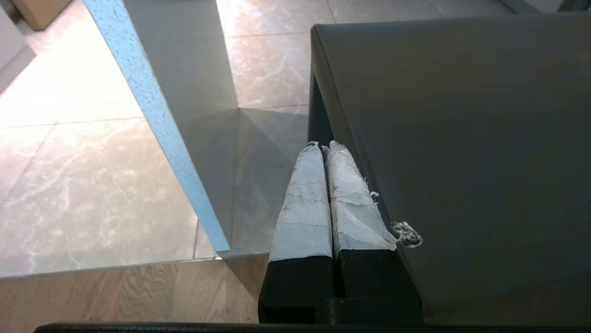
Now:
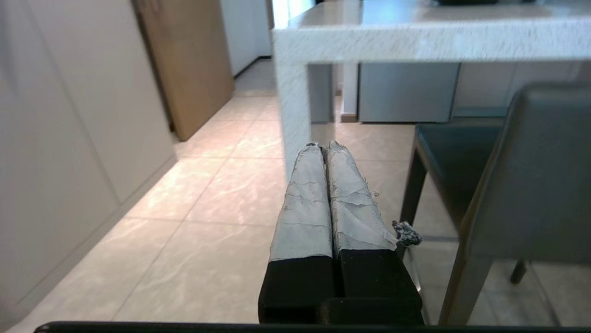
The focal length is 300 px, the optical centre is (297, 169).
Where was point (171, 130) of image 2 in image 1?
[17, 18]
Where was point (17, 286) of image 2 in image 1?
out of view
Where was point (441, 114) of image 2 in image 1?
out of view
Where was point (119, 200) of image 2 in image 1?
out of view
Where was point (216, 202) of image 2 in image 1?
[98, 98]
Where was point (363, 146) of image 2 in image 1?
[267, 20]
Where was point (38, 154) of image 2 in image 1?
out of view
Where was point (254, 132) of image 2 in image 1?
hidden
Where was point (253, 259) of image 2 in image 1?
[150, 151]
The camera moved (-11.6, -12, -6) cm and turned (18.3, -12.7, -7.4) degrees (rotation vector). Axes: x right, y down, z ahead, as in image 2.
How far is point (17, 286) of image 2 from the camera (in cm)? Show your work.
In image 1: out of view, so can't triangulate
Depth by eye ≈ 100.6 cm
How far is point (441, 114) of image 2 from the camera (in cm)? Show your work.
In image 1: out of view, so can't triangulate
Depth by eye ≈ 209.5 cm
